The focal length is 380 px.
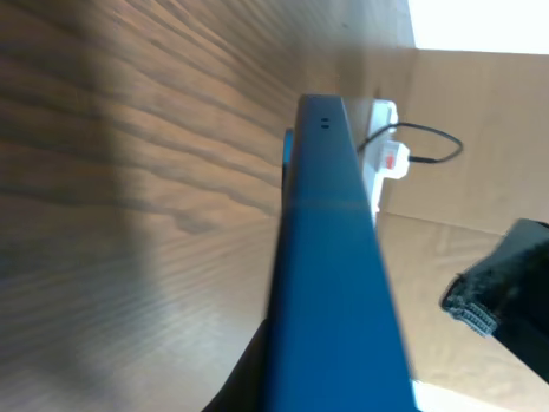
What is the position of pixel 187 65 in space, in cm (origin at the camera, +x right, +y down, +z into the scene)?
(-3.6, -5.8, 16.1)

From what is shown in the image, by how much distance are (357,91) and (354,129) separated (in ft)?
0.155

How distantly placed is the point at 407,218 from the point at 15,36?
0.931m

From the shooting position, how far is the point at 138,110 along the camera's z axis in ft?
0.465

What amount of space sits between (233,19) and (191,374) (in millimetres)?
184

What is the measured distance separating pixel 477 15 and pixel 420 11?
0.104 metres

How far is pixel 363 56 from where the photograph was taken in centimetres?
43.0

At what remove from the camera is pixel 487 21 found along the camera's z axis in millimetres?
698

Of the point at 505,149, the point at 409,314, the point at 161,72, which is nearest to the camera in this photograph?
the point at 161,72

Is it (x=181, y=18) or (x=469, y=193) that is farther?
(x=469, y=193)

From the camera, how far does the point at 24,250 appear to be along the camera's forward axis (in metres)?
0.113

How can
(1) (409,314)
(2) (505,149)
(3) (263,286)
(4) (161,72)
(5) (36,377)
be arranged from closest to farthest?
(5) (36,377) → (4) (161,72) → (3) (263,286) → (2) (505,149) → (1) (409,314)

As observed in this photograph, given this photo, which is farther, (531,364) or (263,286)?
(263,286)

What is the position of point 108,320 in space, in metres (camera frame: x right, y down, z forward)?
(-0.062, 0.043, 0.148)

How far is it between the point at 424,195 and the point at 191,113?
33.46 inches

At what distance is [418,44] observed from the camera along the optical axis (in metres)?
0.883

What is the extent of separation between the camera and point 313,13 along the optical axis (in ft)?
0.890

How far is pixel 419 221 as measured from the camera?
0.924m

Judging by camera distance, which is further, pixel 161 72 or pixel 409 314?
pixel 409 314

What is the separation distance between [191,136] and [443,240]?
86.1cm

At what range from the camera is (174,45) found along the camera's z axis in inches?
5.96

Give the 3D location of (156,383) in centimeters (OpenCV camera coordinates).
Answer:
(-5.5, 8.3, 18.4)

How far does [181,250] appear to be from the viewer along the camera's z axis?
7.18 inches
